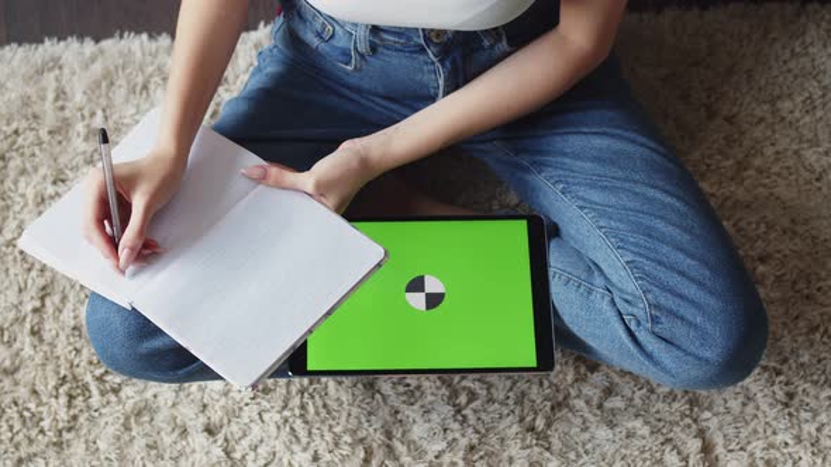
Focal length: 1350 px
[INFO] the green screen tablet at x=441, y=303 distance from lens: 1.30 meters
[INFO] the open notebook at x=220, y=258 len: 0.29 meters
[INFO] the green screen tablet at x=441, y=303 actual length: 0.26 meters
